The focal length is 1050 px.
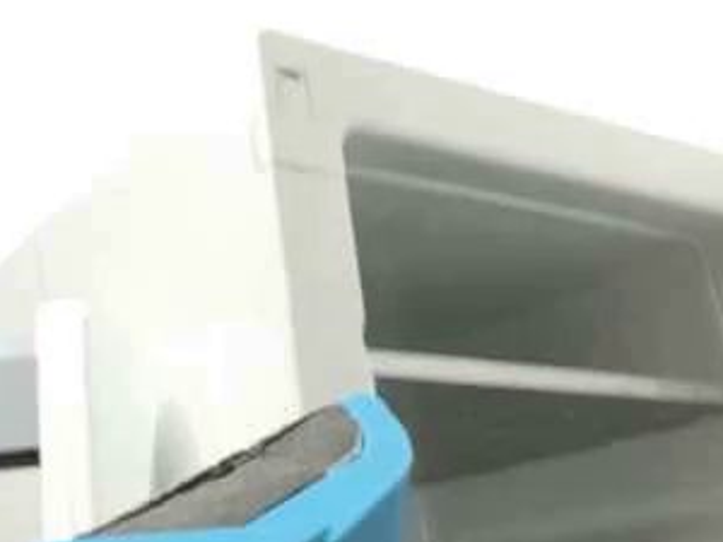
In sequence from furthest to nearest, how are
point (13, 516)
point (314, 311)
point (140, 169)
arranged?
point (13, 516) > point (140, 169) > point (314, 311)

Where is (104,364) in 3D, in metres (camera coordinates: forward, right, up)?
(0.445, -0.111, -0.041)

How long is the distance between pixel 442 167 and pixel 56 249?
7.96 inches

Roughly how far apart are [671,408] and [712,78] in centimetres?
16.9

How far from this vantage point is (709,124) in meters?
0.575

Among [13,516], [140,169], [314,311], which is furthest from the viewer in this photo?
[13,516]

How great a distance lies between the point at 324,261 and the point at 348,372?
0.040m

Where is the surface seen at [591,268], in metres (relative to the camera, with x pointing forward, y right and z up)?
(0.591, 0.122, 0.001)

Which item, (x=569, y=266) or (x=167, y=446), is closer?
(x=167, y=446)

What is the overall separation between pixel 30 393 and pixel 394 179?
0.550 feet

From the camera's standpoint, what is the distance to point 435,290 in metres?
0.592

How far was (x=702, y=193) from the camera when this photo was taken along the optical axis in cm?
52.7

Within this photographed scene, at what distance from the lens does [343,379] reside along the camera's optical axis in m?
0.361

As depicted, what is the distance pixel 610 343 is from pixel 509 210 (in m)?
0.152

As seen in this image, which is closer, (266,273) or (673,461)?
(266,273)

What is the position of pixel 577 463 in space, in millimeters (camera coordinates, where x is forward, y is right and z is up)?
(629, 122, -112)

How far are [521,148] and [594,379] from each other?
0.348ft

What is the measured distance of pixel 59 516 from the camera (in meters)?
0.348

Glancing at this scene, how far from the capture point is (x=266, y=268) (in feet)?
1.198

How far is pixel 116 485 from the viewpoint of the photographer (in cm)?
41.3

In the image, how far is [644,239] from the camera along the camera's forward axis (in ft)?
1.833

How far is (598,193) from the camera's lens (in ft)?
1.613

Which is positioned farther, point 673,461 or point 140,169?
point 673,461
